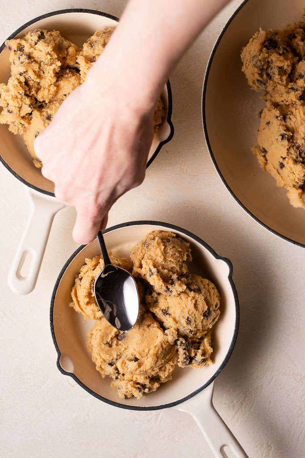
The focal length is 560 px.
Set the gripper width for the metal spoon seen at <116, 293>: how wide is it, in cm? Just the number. 3.6
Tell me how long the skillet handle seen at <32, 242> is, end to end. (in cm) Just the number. 9.0
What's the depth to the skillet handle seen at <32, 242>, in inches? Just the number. 19.2
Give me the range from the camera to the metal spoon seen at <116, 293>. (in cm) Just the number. 48.5
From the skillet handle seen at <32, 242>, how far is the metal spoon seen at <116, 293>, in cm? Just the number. 8.5
